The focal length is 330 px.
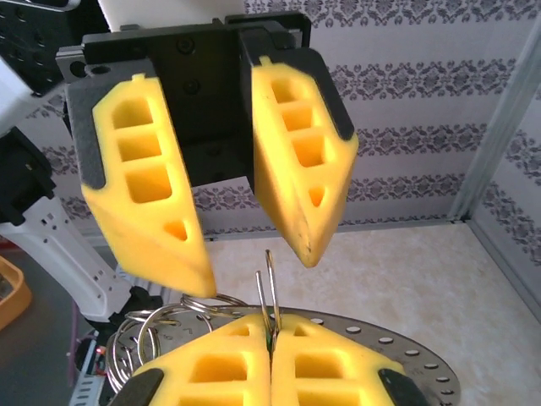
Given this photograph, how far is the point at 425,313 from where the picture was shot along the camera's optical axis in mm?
635

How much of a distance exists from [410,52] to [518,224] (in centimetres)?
43.6

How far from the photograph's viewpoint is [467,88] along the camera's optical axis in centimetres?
65.8

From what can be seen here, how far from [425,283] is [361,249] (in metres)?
0.15

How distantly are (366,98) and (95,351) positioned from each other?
0.70m

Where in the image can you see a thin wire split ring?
(269, 292)

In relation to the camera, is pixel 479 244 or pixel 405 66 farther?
pixel 479 244

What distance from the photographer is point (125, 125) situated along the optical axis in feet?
0.33

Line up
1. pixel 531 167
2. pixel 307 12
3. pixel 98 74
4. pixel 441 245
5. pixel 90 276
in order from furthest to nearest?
pixel 441 245 → pixel 531 167 → pixel 307 12 → pixel 90 276 → pixel 98 74

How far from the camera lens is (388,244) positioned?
0.77 metres

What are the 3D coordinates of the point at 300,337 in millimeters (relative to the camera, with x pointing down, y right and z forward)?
(30, 7, 76)

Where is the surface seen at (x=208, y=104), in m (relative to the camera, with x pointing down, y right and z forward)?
(-0.042, -0.026, 0.136)

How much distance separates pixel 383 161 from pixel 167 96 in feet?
2.31

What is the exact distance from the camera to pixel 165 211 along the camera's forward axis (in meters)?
0.08

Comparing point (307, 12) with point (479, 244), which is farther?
point (479, 244)

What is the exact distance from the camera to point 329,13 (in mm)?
553

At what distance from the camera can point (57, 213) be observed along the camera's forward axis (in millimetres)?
412

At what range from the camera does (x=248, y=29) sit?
126mm
